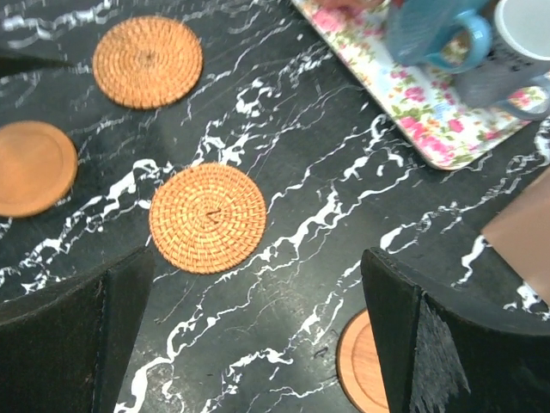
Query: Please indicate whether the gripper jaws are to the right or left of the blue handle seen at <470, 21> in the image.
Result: left
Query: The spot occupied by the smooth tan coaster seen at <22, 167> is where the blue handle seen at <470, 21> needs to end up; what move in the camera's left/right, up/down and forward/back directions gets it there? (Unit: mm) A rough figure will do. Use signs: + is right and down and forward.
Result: (-375, 111, 34)
